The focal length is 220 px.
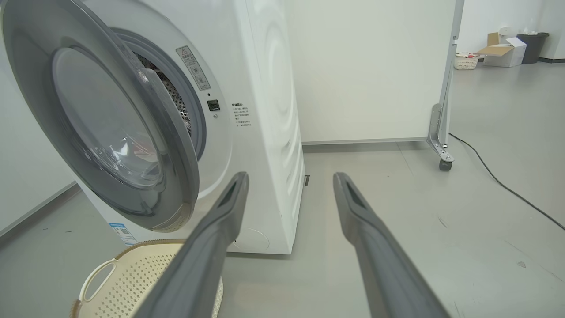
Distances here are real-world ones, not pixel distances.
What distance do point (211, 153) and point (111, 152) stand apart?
0.854 feet

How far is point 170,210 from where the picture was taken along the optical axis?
0.379 metres

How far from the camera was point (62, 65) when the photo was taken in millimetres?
404

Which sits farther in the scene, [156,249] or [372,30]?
[372,30]

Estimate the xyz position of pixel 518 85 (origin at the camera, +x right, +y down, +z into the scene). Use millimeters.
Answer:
(1712, -523, 1470)

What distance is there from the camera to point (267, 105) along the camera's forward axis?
0.419 m

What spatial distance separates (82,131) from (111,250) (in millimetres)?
455

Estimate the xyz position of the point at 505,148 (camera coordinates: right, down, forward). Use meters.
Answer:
(0.938, -0.040, 0.870)

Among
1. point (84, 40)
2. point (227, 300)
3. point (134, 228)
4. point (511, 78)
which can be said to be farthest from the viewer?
point (511, 78)

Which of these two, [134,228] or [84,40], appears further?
[134,228]

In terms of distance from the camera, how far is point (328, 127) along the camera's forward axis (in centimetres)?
97.8

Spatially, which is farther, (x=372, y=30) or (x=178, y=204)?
(x=372, y=30)

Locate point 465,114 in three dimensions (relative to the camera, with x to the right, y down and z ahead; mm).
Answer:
(1040, -245, 1195)

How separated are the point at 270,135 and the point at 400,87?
0.664m

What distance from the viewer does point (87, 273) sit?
2.112 feet

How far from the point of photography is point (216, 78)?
35.7cm

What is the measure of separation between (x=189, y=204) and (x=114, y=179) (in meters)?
0.271

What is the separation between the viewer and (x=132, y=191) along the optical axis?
474 millimetres

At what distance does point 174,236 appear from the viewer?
0.601m

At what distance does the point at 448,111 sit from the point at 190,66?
0.957 meters

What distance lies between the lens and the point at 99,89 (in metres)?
0.459

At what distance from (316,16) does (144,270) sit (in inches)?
36.97

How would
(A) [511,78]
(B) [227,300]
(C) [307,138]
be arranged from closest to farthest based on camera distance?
(B) [227,300] → (C) [307,138] → (A) [511,78]
